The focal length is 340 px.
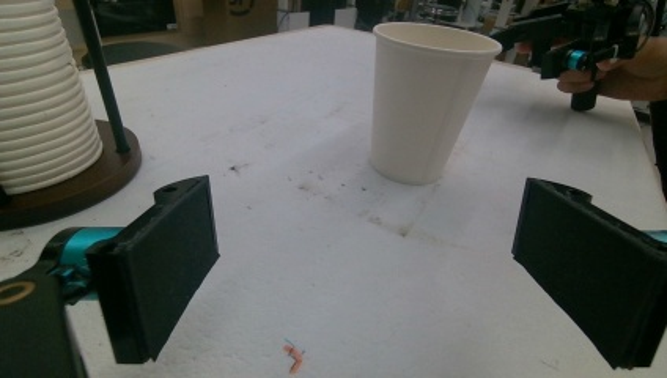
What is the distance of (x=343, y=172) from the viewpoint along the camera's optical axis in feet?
0.789

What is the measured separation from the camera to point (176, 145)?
0.249 m

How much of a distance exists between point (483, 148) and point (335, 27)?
479 millimetres

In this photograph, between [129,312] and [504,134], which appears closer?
[129,312]

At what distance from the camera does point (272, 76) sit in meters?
0.395

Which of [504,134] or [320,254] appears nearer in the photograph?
[320,254]

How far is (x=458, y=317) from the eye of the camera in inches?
6.00

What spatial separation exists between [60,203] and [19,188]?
0.064 ft

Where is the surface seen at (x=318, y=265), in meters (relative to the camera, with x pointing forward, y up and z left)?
(0.169, -0.038, 0.008)

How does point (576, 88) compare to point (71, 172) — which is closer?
point (71, 172)

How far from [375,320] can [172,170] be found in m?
0.160

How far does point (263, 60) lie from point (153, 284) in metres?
0.420

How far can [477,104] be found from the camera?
0.382 m

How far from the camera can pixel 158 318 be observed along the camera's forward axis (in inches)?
2.76

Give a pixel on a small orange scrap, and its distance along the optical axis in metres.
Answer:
(298,359), 0.130 metres

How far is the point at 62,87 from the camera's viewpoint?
171 mm

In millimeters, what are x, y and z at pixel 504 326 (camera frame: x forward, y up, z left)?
(151, -61, -76)

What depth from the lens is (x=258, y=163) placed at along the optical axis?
240mm
